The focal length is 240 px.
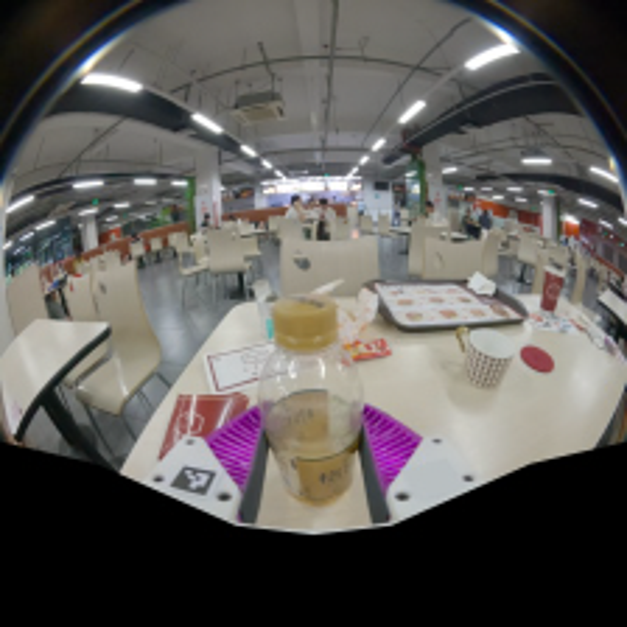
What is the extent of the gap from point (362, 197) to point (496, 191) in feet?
16.727

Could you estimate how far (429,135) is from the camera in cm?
407.7

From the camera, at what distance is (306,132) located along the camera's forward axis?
5162mm

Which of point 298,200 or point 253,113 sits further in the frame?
point 298,200

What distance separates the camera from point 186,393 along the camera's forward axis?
0.308 m

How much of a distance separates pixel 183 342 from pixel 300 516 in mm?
2300

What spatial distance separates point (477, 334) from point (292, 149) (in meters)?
7.929

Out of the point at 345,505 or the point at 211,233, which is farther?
the point at 211,233

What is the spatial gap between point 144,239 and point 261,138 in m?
4.299

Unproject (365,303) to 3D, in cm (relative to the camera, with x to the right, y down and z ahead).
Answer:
(9.5, -1.6, 45.9)

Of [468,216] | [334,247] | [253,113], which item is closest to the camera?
[334,247]

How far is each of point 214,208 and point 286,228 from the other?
3.756m

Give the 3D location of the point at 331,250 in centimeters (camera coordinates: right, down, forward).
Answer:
(5.8, -21.5, 83.4)

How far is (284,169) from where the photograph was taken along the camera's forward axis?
22.714 ft

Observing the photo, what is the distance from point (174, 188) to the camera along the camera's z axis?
20.141 ft

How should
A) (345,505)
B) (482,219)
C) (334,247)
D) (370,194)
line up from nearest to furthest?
(345,505) < (334,247) < (482,219) < (370,194)

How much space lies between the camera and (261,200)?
7051mm

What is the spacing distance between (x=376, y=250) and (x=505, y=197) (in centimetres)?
903.4

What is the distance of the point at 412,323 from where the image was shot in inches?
18.23

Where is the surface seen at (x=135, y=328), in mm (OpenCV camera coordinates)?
(-756, 70, 824)

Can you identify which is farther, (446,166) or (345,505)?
(446,166)

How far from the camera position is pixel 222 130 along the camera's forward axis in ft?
10.782

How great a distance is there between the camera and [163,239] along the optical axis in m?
5.816
